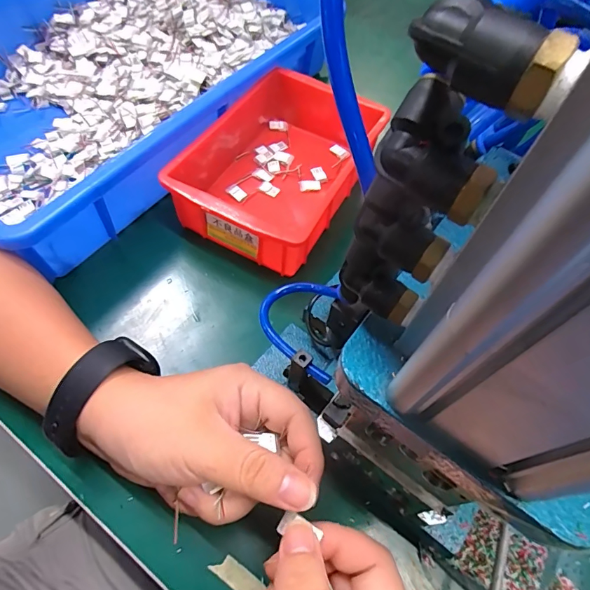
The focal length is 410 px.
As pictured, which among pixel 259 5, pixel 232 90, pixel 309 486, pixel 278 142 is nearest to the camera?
pixel 309 486

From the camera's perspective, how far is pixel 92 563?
1.339ft

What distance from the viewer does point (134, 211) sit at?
0.368 meters

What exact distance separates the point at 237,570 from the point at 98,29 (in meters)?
0.546

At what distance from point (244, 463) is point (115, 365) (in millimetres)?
101

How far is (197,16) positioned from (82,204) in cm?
30.2

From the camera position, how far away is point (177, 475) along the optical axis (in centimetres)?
21.1

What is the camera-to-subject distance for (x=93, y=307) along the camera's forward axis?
33.3cm

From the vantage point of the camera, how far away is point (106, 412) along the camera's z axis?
0.754ft

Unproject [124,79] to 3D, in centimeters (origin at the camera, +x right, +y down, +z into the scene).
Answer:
(-18.4, -23.3, 44.2)

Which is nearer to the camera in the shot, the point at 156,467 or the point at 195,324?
the point at 156,467

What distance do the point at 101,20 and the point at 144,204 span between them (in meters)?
0.262

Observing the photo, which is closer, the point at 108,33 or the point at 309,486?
the point at 309,486

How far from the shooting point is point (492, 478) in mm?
121

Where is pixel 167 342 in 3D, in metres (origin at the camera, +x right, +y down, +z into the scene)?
(-0.100, 0.038, 0.321)

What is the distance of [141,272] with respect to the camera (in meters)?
0.359

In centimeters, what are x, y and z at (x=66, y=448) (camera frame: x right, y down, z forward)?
(-13.5, 9.1, 24.2)

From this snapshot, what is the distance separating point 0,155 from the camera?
39.4cm

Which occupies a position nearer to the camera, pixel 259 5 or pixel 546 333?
pixel 546 333

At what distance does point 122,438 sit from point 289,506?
0.096 m

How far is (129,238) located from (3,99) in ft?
0.770

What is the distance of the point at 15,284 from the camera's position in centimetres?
26.1

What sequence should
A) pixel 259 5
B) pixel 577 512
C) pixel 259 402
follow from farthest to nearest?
pixel 259 5, pixel 259 402, pixel 577 512
